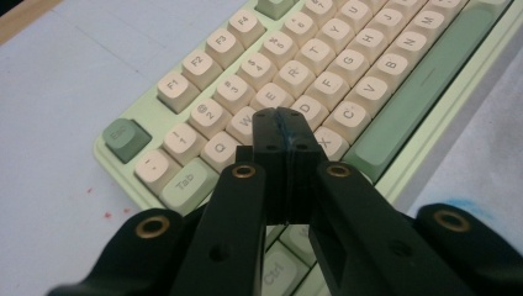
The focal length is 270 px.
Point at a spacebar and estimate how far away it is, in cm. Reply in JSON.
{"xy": [424, 86], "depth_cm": 13.1}
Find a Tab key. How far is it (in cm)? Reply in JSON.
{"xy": [188, 184], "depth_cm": 12.5}
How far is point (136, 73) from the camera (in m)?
0.209
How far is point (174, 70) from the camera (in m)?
0.148
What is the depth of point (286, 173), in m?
0.086
